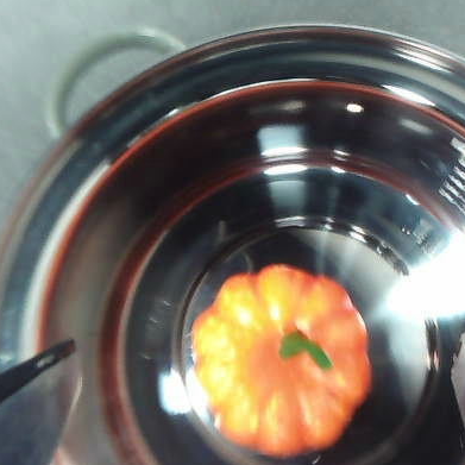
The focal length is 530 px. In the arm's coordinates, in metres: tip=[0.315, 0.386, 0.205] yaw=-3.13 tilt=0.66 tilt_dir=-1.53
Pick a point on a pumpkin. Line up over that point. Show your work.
Pumpkin: pixel (281, 359)
Spot straight below the gripper: (271, 378)
Offset right in the image ≈ 0.004 m
Offset up in the image ≈ 0.008 m
Image right, in the arm's axes = (cos(yaw), sin(yaw)) = (cos(-3.13), sin(-3.13)) = (-1.000, -0.012)
Image up, in the arm's axes = (-sin(yaw), cos(yaw)) = (0.012, -1.000)
Move = offset right · image right + offset up · image up = 0.004 · (-1.000, -0.012) + 0.008 · (0.012, -1.000) = (-0.004, -0.008) m
Target = tip + move = (0.315, 0.386) + (-0.004, -0.008) = (0.311, 0.378) m
Distance to move = √((-0.004)² + (-0.008)²) = 0.009 m
Already lined up (within 0.02 m)? 0.009 < 0.02, so yes
